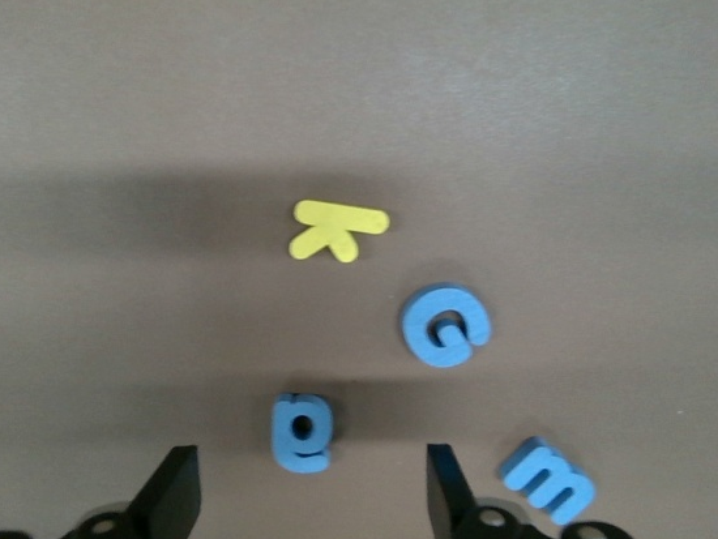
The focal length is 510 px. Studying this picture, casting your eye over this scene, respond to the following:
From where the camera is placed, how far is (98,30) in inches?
6.82

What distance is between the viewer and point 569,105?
7.16 inches

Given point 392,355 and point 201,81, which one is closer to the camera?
point 201,81

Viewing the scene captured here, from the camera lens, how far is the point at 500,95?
0.181 m

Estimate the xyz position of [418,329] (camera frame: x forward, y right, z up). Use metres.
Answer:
(0.194, 0.023, -0.023)

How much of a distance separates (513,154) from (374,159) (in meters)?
0.051

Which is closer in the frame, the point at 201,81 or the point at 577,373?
the point at 201,81

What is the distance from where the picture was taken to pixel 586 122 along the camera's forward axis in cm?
18.3

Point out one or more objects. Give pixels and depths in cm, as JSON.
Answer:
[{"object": "blue letter", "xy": [303, 430], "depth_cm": 20.9}, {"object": "yellow letter", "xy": [337, 230], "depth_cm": 18.4}]

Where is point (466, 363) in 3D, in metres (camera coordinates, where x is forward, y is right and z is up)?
(0.205, 0.043, -0.038)

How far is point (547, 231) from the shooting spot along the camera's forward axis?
193 millimetres

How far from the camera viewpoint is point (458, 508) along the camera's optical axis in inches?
4.59

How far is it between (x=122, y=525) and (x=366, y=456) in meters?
0.122

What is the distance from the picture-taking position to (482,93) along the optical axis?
181 millimetres

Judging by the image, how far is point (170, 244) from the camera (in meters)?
0.191

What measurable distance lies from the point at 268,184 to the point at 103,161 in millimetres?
61

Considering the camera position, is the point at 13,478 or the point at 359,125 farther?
the point at 13,478

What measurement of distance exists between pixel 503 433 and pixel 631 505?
6.9cm
